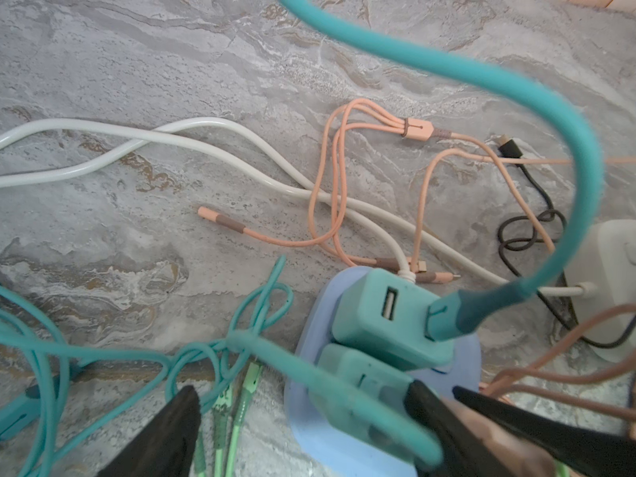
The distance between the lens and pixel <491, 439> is 88 mm.
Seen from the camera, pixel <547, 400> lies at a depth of 195 mm.
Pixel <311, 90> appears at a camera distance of 227 mm.
